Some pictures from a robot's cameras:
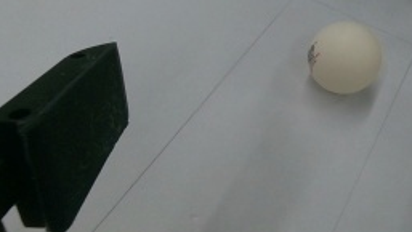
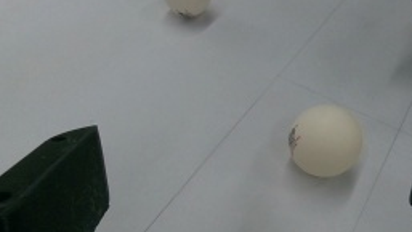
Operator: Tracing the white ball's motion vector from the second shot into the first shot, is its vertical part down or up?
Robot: up
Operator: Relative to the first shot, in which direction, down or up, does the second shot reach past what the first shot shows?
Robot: up
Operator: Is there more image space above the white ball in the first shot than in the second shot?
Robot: no
